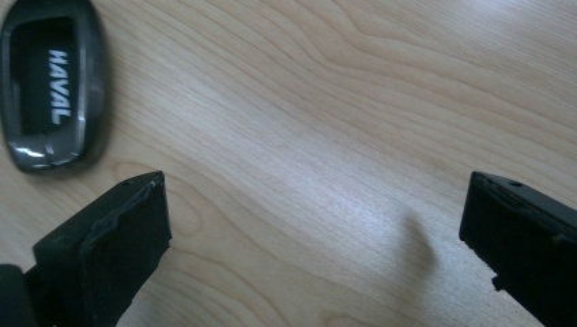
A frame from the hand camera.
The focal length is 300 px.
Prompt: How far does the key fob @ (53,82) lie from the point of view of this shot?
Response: approx. 0.122 metres

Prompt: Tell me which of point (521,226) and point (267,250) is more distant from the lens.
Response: point (267,250)

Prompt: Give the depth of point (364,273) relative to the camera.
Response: approx. 0.108 metres

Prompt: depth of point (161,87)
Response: approx. 0.136 metres

